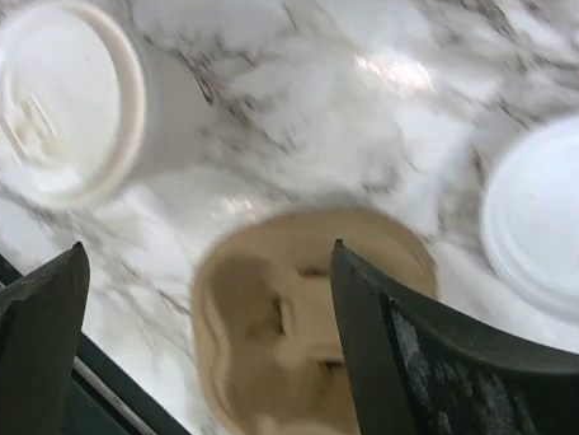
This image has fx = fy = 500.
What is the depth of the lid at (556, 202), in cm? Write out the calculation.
Real span ≈ 8.3 cm
Edges: (556, 124), (556, 310)
Span in pixels = 310 − 124 = 186 px
Distance = focal length × real span / span in pixels = 500 × 8.3 / 186 = 22.3 cm
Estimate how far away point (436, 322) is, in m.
0.089
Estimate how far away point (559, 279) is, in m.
0.223
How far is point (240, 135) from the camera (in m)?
0.298
